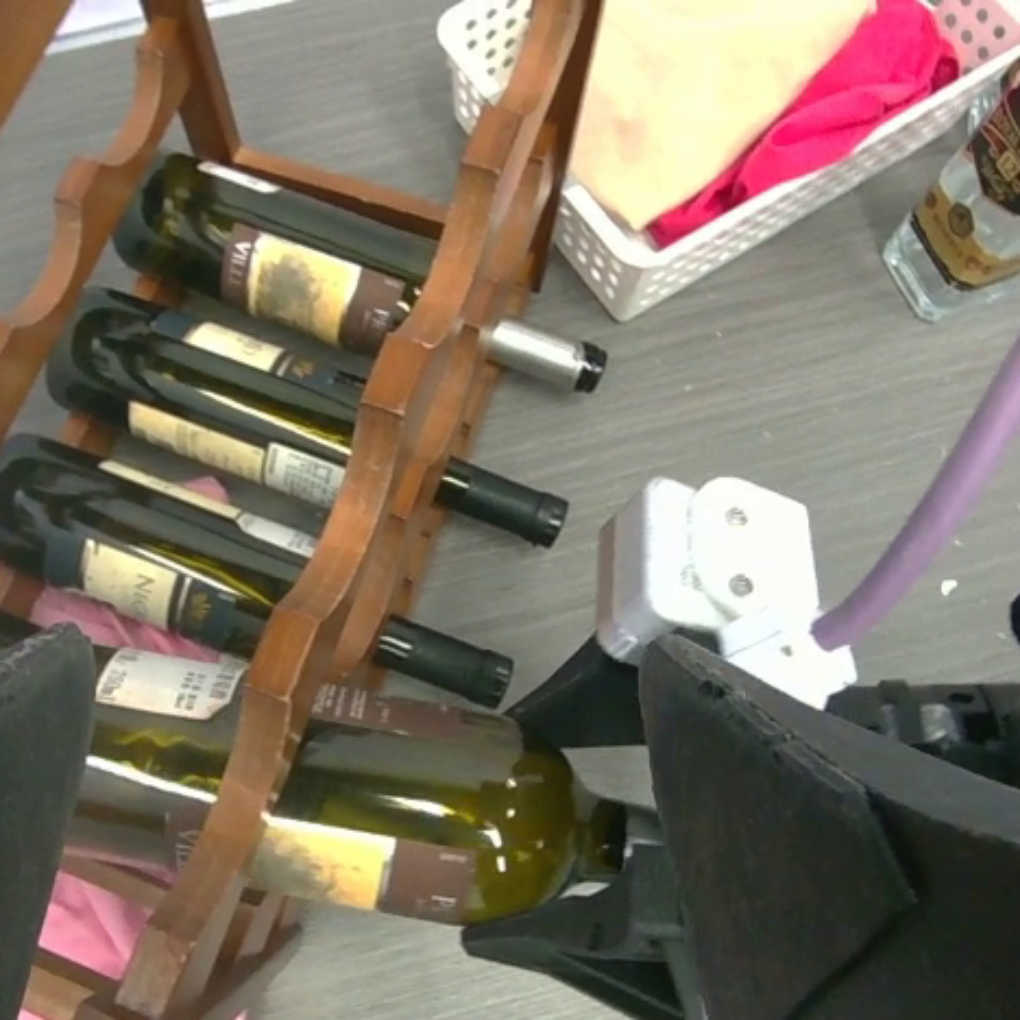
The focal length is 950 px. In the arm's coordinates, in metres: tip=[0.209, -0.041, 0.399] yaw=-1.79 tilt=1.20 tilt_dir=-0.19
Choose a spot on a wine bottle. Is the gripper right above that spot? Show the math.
Wine bottle: pixel (439, 827)
Where the gripper would land: (401, 751)
Gap right in the picture ~ 0.012 m
Gap up in the picture ~ -0.024 m
Picture right, in the arm's axes = (cos(yaw), sin(yaw)) = (cos(-1.79), sin(-1.79)) = (-0.217, -0.976)
Picture up, in the arm's axes = (-sin(yaw), cos(yaw)) = (0.976, -0.217)
Move = gap right * picture right + gap up * picture up = 0.012 * (-0.217, -0.976) + (-0.024) * (0.976, -0.217) = (-0.026, -0.007) m
Target = tip + move = (0.209, -0.041) + (-0.026, -0.007) = (0.183, -0.048) m
Distance to move = sqrt((-0.026)**2 + (-0.007)**2) = 0.027 m
Lined up (within 0.02 m)? 0.027 >= 0.02, so no
